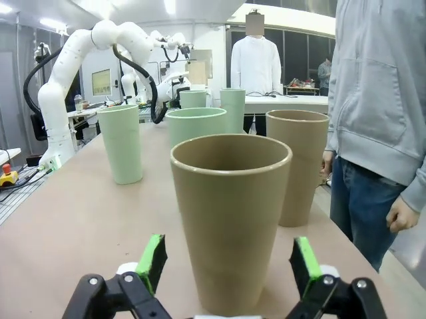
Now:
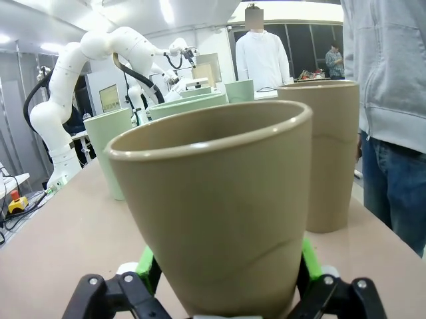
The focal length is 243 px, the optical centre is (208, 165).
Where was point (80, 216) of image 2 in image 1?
[82, 196]
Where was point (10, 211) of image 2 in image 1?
[1, 184]
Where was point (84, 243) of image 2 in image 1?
[91, 220]
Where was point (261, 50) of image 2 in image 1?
[256, 55]
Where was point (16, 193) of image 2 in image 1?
[8, 166]
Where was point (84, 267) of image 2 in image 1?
[94, 240]
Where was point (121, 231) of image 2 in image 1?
[125, 212]
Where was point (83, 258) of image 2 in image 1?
[92, 232]
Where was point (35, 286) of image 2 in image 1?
[47, 255]
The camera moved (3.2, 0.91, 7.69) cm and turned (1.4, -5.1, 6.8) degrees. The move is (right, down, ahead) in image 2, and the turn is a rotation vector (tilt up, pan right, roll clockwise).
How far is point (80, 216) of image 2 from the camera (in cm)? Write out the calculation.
Match in image 1: (82, 196)
Lens distortion: too large to triangulate
Depth ~ 44.6 cm
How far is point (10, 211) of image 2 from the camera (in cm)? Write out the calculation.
Match in image 1: (1, 184)
Lens distortion: too large to triangulate
Depth ~ 76.9 cm
